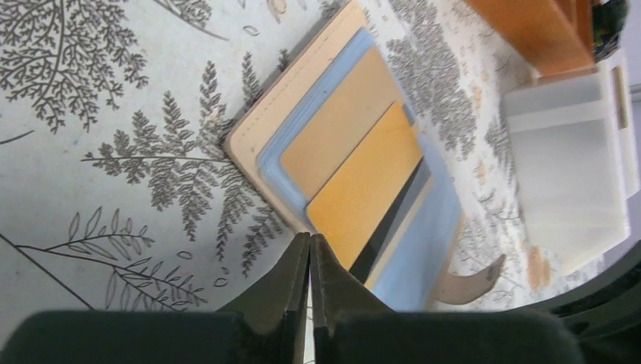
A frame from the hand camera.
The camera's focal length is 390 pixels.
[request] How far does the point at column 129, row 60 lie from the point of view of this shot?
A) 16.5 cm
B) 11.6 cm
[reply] B) 11.6 cm
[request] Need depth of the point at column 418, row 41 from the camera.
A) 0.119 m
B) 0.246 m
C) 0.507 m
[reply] B) 0.246 m
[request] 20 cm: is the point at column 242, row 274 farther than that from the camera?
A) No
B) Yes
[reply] A) No
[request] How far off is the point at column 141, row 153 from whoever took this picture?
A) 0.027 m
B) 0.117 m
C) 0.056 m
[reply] B) 0.117 m
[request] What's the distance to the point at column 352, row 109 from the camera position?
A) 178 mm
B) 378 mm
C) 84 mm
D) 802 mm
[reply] A) 178 mm
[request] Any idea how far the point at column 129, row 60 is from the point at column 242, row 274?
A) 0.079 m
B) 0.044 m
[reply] A) 0.079 m
